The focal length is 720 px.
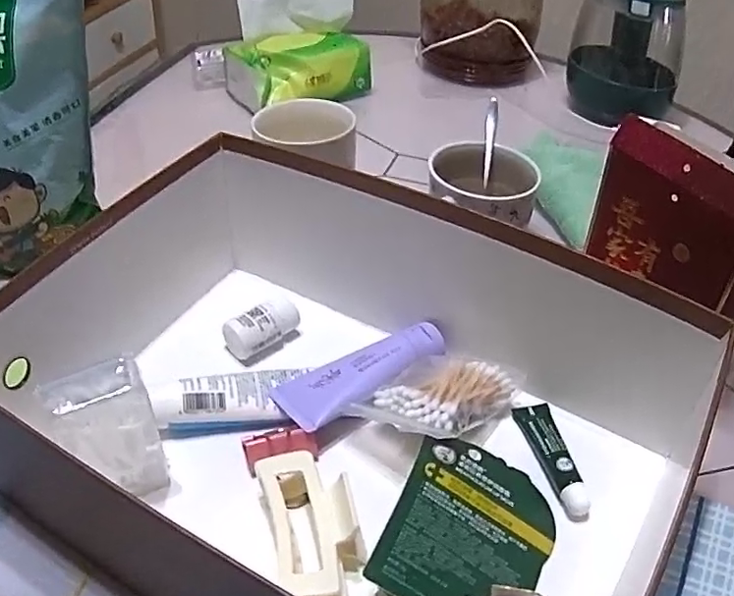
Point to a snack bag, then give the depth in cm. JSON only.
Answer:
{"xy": [4, 107], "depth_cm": 44.0}

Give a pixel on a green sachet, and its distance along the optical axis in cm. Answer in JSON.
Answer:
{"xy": [461, 524], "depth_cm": 35.5}

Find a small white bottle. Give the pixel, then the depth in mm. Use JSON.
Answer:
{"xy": [261, 328], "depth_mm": 469}

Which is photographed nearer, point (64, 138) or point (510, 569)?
point (510, 569)

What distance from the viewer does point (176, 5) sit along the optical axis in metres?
1.396

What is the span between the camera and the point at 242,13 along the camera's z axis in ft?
2.293

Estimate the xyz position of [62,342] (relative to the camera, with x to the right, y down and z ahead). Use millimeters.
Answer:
(-178, 21, 405)

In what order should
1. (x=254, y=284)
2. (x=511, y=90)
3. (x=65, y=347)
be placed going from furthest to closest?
1. (x=511, y=90)
2. (x=254, y=284)
3. (x=65, y=347)

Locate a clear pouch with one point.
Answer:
[104, 423]

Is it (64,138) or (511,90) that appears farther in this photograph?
(511,90)

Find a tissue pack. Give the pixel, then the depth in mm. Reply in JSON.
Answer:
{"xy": [299, 68], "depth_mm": 727}

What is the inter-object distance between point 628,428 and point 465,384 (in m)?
0.107

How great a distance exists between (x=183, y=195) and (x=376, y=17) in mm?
951

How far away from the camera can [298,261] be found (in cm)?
50.9

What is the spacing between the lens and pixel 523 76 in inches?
33.63

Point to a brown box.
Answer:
[117, 485]

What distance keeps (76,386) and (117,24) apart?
1.187 metres

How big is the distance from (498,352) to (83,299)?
0.255 meters

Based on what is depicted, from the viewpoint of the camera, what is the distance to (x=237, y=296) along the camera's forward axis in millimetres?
522

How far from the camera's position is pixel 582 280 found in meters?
0.395

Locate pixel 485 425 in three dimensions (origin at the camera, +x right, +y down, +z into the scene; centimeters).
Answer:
(7.0, 7.4, 42.4)

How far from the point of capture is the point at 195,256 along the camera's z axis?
1.630ft

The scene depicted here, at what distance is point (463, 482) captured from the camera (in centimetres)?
37.5
